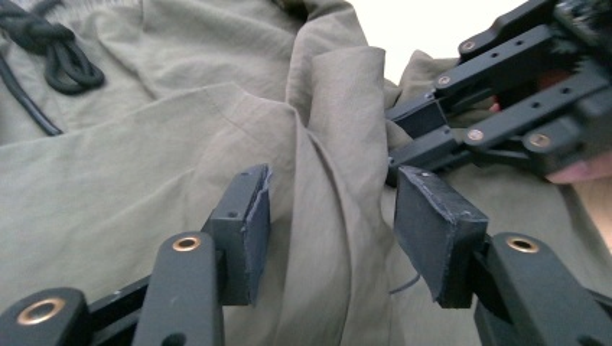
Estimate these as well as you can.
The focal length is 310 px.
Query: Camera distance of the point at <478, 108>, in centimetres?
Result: 17.1
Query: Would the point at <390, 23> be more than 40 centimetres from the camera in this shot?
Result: no
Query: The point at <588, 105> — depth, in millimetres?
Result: 112
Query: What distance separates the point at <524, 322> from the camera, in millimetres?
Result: 52
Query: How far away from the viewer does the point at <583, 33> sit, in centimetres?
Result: 12.4
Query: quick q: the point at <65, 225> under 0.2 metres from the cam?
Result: yes
